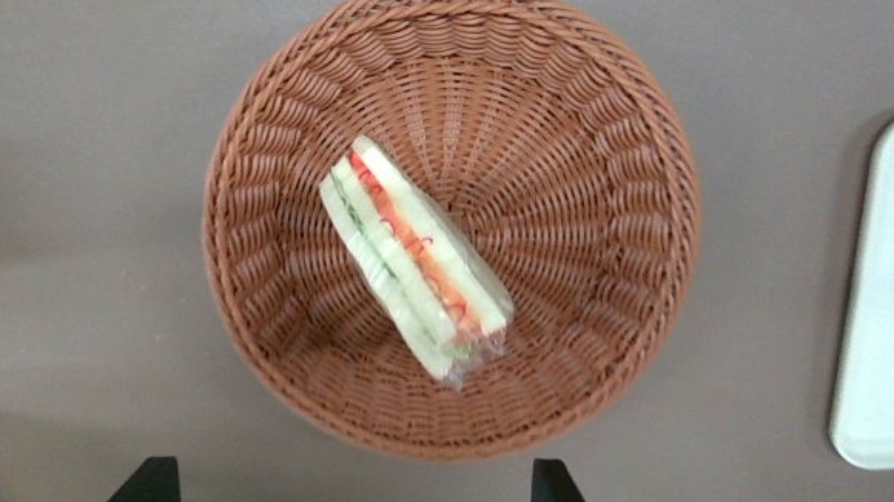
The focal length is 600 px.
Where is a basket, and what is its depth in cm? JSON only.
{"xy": [617, 284], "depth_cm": 39.0}
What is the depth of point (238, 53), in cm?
37.7
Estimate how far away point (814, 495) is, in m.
0.47
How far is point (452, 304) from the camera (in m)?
0.30
